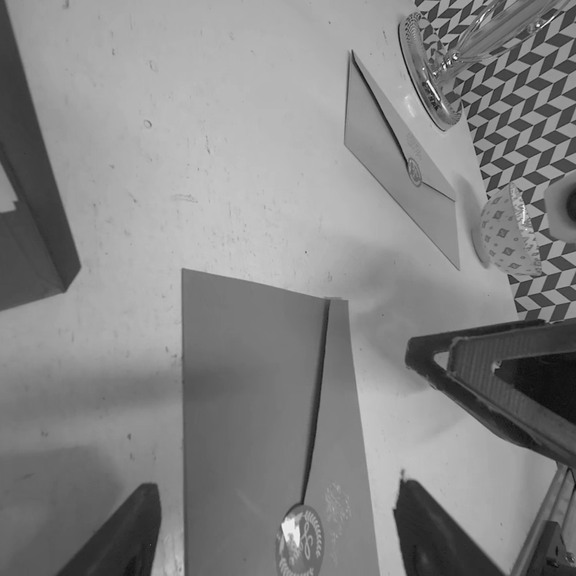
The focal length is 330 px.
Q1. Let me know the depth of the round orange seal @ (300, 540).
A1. 150 mm

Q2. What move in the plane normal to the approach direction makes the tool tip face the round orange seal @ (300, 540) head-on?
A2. right: 16 mm, down: 70 mm

